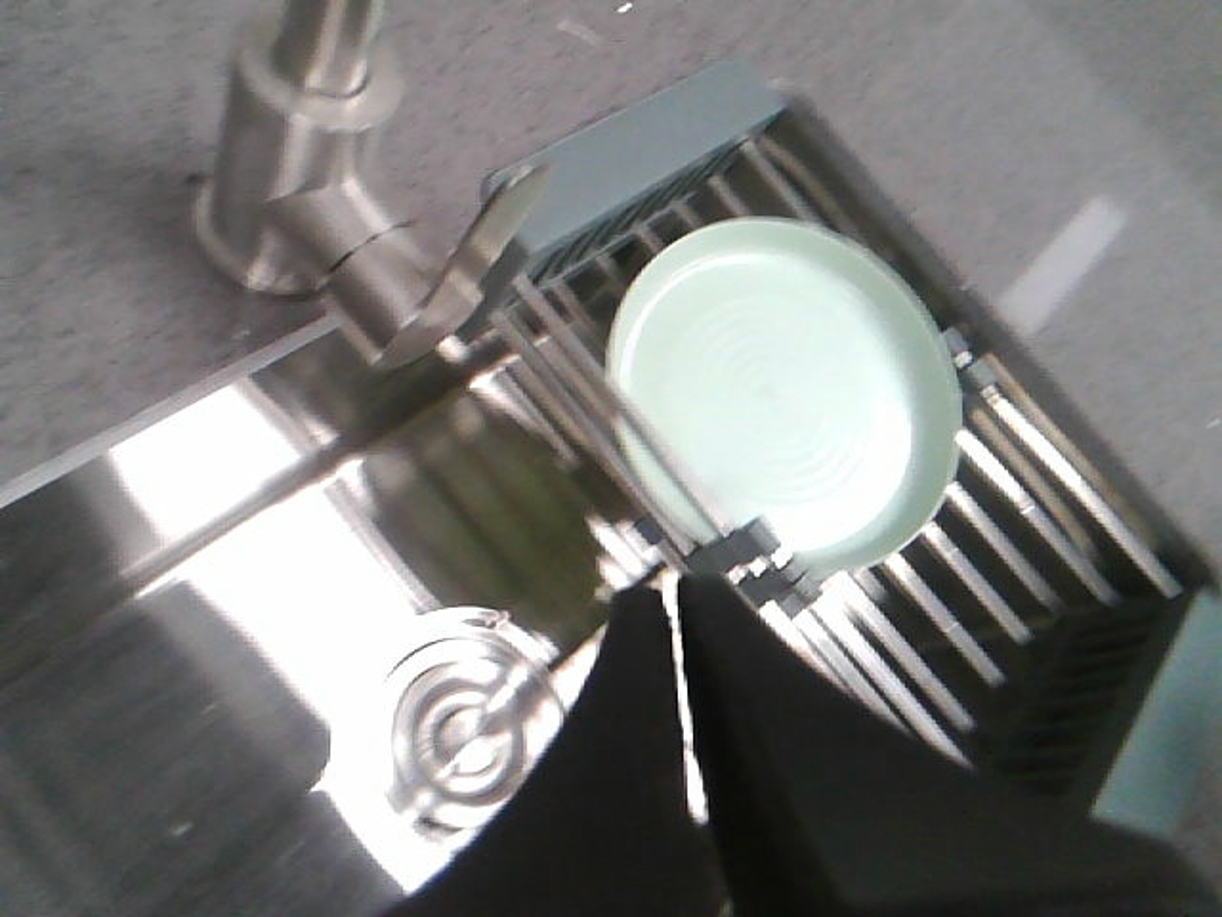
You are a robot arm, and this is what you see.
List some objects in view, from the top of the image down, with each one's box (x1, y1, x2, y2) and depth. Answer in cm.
1. metal faucet: [195, 0, 544, 367]; 27.3 cm
2. metal dish rack: [489, 88, 1193, 799]; 47.7 cm
3. light green plate: [607, 218, 962, 575]; 47.2 cm

